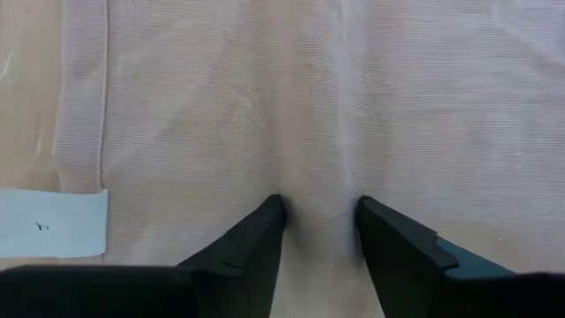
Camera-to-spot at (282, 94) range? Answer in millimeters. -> Depth: 99 mm.
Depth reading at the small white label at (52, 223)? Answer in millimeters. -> Around 101 mm.
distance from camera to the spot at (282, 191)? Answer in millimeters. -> Depth: 101 mm.
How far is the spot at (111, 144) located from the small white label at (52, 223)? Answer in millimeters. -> approx 36 mm
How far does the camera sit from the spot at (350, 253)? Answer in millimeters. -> That's 102 mm.
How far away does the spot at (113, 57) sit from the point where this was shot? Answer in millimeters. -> Its depth is about 98 mm.
